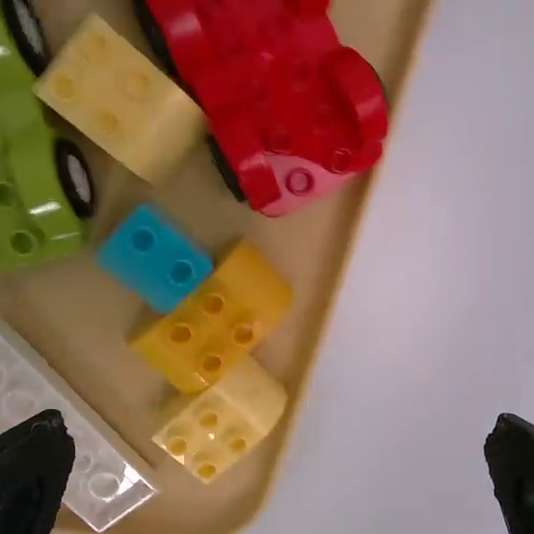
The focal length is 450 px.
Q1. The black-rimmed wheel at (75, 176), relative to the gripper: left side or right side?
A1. left

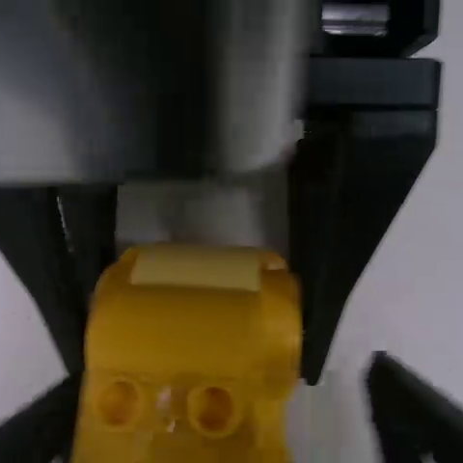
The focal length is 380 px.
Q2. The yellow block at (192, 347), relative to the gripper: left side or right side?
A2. left

